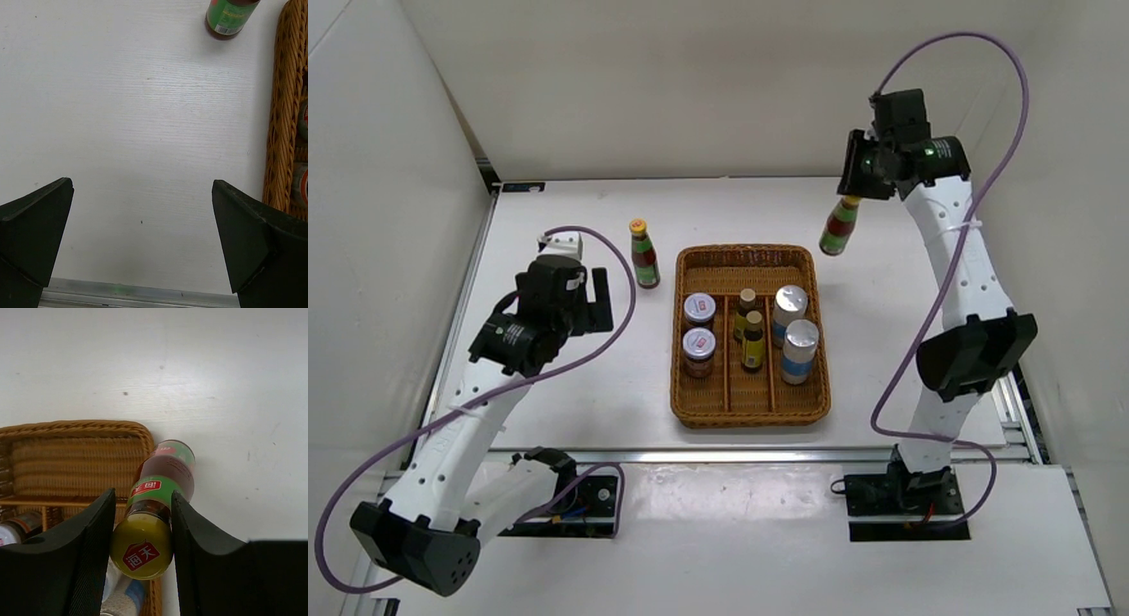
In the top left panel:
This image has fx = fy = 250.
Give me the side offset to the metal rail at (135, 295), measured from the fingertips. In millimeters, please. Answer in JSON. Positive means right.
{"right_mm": -15}
